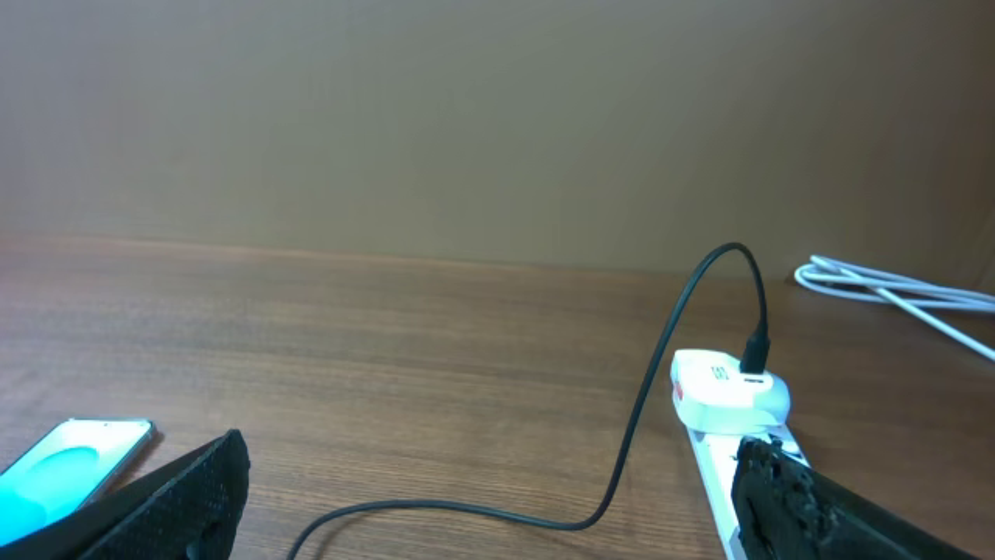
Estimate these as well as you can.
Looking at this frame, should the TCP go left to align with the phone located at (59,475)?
yes
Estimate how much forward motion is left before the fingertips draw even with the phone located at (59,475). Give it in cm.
15.8
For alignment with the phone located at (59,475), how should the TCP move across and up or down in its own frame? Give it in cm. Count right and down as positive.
-27.0, 16.9
